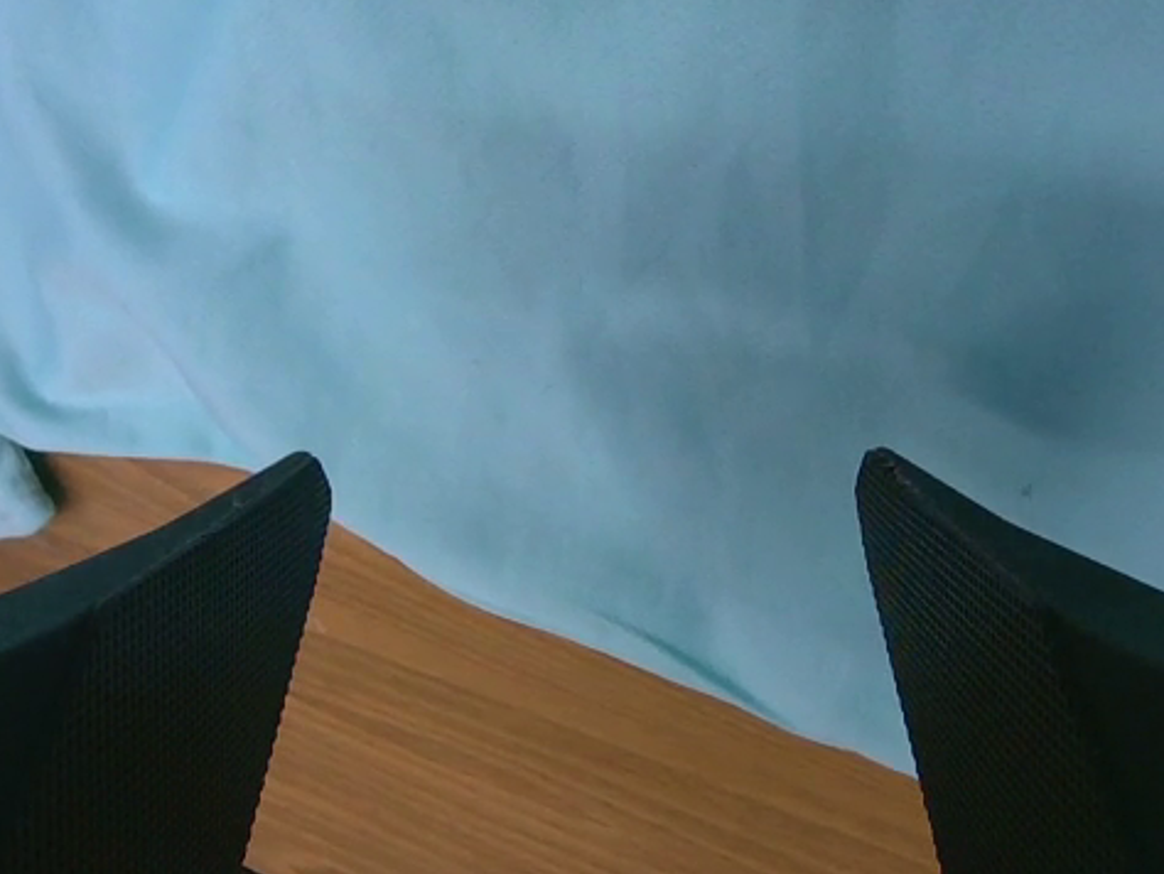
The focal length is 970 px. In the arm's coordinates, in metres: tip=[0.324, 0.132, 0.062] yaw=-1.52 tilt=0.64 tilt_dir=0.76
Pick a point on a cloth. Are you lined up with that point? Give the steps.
Cloth: at (583, 143)
Spot straight below the gripper: (703, 356)
Gap right in the picture ≈ -0.025 m
Gap up in the picture ≈ 0.040 m
Picture right, in the arm's axes = (cos(yaw), sin(yaw)) = (cos(-1.52), sin(-1.52)) = (0.051, -0.999)
Picture up, in the arm's axes = (-sin(yaw), cos(yaw)) = (0.999, 0.051)
Move = gap right * picture right + gap up * picture up = -0.025 * (0.051, -0.999) + 0.040 * (0.999, 0.051) = (0.039, 0.027) m
Target = tip + move = (0.324, 0.132) + (0.039, 0.027) = (0.363, 0.159) m
Distance to move = sqrt(0.039^2 + 0.027^2) = 0.047 m
Lined up (within 0.02 m)? 0.047 >= 0.02, so no
